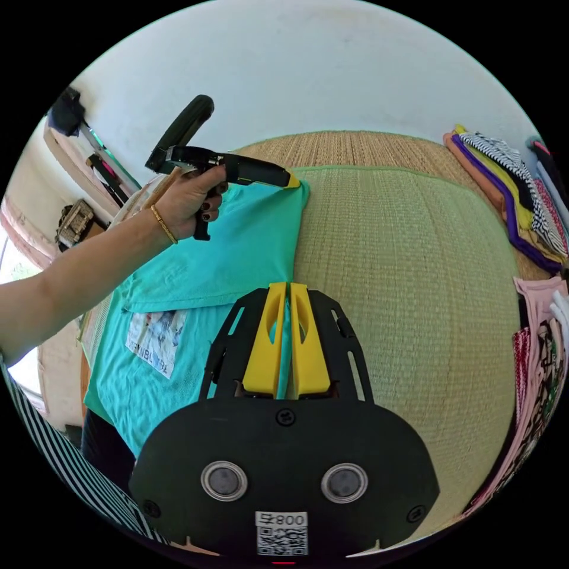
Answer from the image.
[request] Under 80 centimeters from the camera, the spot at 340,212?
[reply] Yes.
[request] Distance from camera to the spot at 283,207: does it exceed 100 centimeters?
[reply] No.
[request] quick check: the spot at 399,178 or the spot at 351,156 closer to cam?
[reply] Closer: the spot at 399,178
